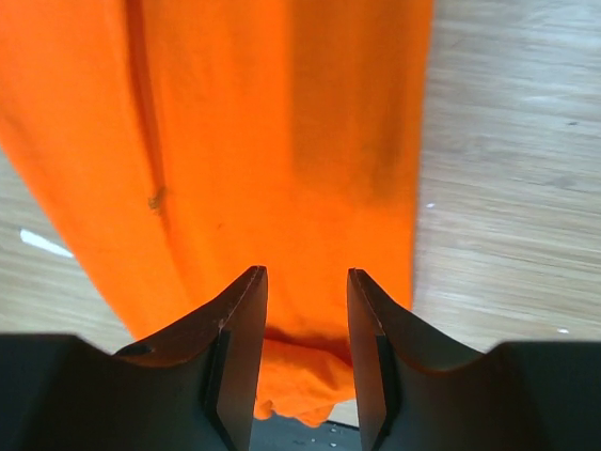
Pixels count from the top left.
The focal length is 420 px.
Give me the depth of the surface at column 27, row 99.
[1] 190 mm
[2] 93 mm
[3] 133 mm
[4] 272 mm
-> 1
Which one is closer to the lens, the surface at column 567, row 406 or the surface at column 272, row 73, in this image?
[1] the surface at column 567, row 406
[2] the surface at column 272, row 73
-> 1
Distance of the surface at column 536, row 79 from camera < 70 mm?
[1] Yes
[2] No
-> 2
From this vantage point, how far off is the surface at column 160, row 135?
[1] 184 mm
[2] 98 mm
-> 1
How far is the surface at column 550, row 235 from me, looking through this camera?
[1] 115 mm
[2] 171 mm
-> 2
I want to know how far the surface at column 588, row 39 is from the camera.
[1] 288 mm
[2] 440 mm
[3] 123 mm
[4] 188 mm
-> 3
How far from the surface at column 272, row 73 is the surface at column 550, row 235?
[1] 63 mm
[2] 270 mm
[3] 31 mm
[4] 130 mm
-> 4
